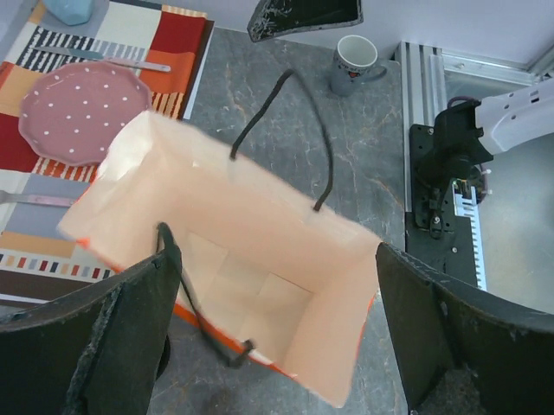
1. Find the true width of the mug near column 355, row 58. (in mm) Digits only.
85
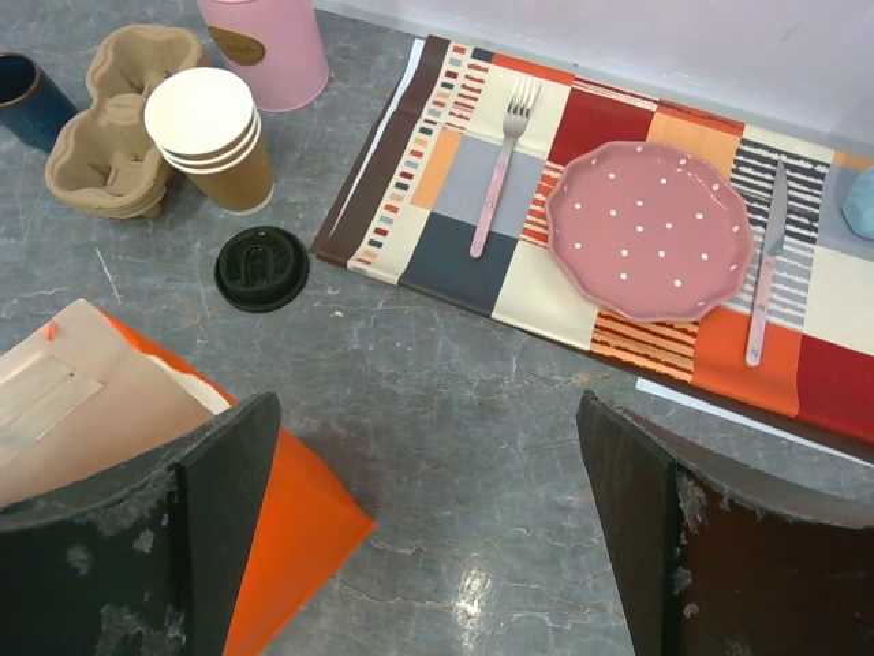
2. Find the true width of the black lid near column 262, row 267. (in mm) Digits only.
85
